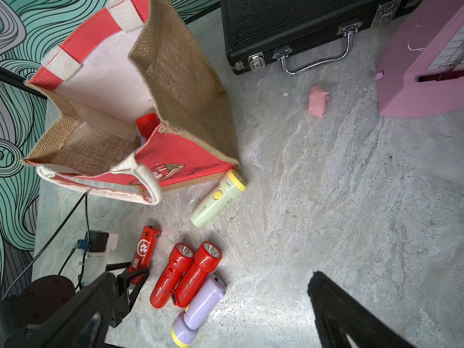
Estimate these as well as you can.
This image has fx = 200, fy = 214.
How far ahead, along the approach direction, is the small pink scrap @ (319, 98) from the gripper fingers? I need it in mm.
280
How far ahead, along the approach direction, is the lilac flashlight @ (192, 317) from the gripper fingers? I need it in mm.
140
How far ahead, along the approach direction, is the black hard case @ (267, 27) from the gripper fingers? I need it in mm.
352
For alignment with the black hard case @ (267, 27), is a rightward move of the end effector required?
yes
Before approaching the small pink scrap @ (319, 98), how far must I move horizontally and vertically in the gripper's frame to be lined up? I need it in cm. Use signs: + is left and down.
(-18.4, -4.5)
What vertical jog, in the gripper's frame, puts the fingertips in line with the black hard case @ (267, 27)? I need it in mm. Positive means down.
-147
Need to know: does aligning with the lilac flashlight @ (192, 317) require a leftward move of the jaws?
yes
